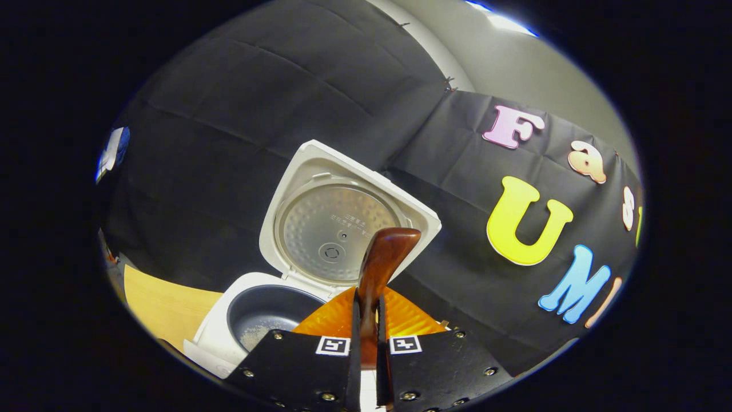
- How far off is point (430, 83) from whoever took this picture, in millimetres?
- The depth is 797mm.
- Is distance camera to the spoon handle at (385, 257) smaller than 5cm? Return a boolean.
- False
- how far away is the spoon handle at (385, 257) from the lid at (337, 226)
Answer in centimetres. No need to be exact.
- Straight line: 15cm.
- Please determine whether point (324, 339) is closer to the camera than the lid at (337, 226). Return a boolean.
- True
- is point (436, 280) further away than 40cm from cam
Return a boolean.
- True
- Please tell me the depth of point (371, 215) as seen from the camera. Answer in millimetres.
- I'd estimate 239mm.
